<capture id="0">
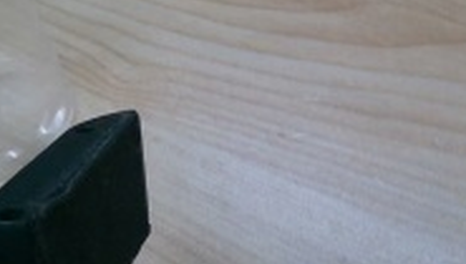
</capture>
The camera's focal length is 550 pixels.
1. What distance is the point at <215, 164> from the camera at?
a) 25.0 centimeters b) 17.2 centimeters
b) 17.2 centimeters
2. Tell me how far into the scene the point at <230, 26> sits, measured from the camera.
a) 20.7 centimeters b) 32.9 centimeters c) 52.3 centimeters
a) 20.7 centimeters
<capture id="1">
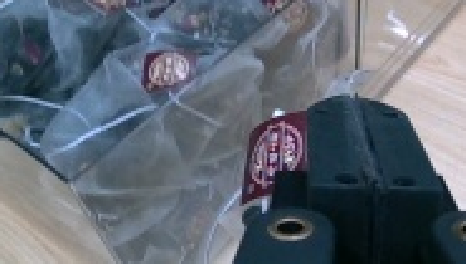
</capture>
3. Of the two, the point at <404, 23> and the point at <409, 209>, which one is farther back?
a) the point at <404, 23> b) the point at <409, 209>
a) the point at <404, 23>
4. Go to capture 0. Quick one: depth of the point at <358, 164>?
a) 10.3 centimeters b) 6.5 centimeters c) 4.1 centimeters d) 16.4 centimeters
d) 16.4 centimeters
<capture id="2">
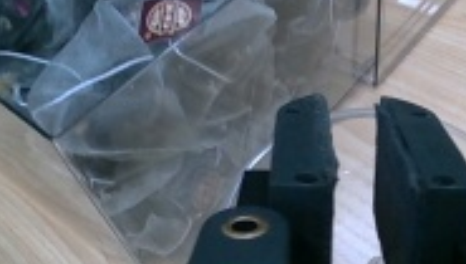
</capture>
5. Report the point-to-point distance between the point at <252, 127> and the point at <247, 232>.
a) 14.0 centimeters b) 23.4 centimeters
a) 14.0 centimeters
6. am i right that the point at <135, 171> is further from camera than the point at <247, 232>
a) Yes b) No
a) Yes
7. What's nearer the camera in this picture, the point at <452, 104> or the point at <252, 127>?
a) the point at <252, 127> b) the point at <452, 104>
a) the point at <252, 127>
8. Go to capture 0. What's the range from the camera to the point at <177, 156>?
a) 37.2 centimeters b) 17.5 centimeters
b) 17.5 centimeters
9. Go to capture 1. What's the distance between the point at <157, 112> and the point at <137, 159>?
1.7 centimeters.
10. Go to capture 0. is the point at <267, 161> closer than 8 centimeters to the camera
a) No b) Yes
a) No
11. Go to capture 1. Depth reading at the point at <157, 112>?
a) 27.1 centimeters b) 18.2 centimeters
b) 18.2 centimeters
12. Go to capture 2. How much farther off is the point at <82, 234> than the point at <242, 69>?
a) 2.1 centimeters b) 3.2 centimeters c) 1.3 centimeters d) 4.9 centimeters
d) 4.9 centimeters
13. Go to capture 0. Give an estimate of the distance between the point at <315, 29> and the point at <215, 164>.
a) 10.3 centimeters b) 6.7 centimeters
b) 6.7 centimeters
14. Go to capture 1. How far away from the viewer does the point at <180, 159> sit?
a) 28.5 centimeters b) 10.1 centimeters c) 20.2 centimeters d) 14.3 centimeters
c) 20.2 centimeters
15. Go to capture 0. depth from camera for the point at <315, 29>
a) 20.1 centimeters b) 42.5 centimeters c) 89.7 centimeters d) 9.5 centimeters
a) 20.1 centimeters
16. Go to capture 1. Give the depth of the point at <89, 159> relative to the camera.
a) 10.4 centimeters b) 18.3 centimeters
b) 18.3 centimeters
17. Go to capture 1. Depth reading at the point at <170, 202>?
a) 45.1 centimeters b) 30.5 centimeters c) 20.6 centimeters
c) 20.6 centimeters
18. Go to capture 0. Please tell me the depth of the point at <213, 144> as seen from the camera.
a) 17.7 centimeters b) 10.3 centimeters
a) 17.7 centimeters
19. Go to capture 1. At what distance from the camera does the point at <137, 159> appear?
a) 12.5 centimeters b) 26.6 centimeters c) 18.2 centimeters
c) 18.2 centimeters
